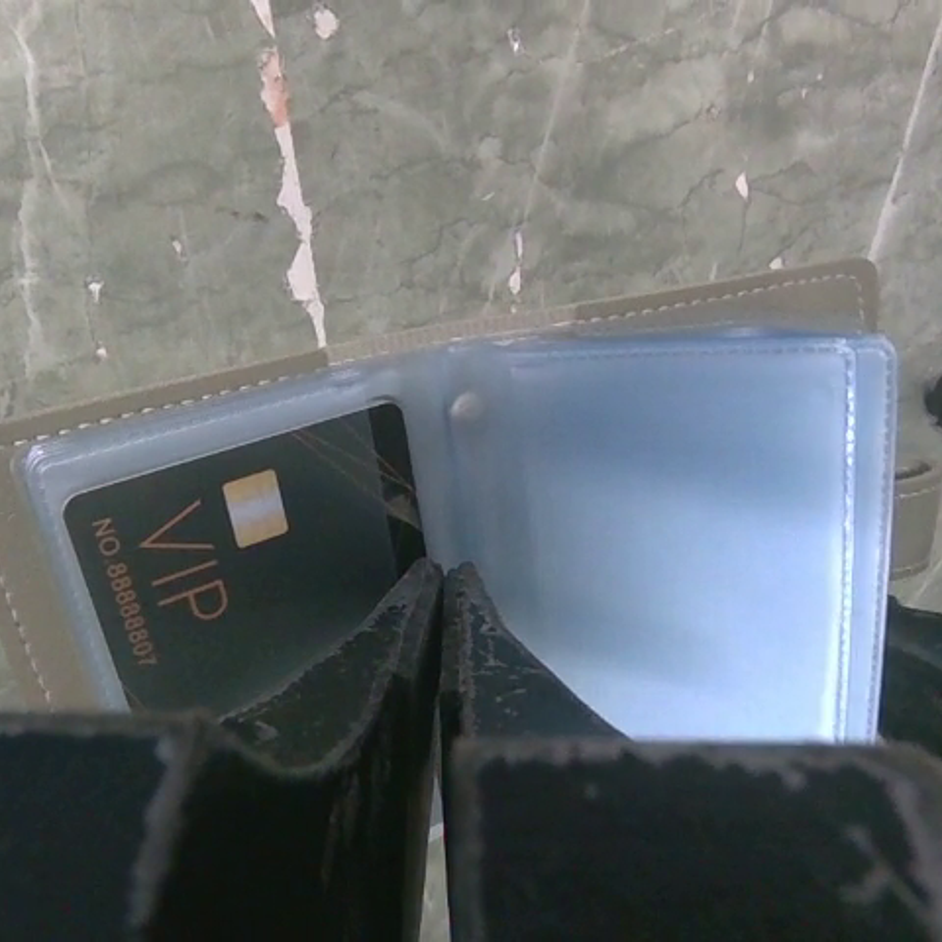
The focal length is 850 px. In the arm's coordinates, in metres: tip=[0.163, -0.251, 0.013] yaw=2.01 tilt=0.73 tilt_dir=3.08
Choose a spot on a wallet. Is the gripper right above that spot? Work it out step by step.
Wallet: at (627, 450)
Going straight down, the gripper lands at: (424, 558)
Gap right in the image ≈ 0.026 m
Gap up in the image ≈ 0.024 m
Image right, in the arm's axes = (cos(yaw), sin(yaw)) = (cos(2.01), sin(2.01)) = (-0.425, 0.905)
Image up, in the arm's axes = (-sin(yaw), cos(yaw)) = (-0.905, -0.425)
Move = gap right × image right + gap up × image up = 0.026 × (-0.425, 0.905) + 0.024 × (-0.905, -0.425) = (-0.033, 0.013) m
New position = tip + move = (0.163, -0.251) + (-0.033, 0.013) = (0.130, -0.238) m
Length of the move = √((-0.033)² + 0.013²) = 0.035 m
Lined up (within 0.02 m)? 0.035 ≥ 0.02, so no
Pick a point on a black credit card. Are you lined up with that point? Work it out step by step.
Black credit card: at (244, 548)
Going straight down, the gripper lands at: (424, 558)
Gap right in the image ≈ -0.034 m
Gap up in the image ≈ 0.009 m
Image right, in the arm's axes = (cos(yaw), sin(yaw)) = (cos(2.01), sin(2.01)) = (-0.425, 0.905)
Image up, in the arm's axes = (-sin(yaw), cos(yaw)) = (-0.905, -0.425)
Move = gap right × image right + gap up × image up = -0.034 × (-0.425, 0.905) + 0.009 × (-0.905, -0.425) = (0.006, -0.035) m
New position = tip + move = (0.163, -0.251) + (0.006, -0.035) = (0.169, -0.286) m
Length of the move = √(0.006² + (-0.035)²) = 0.036 m
Lined up (within 0.02 m)? 0.036 ≥ 0.02, so no
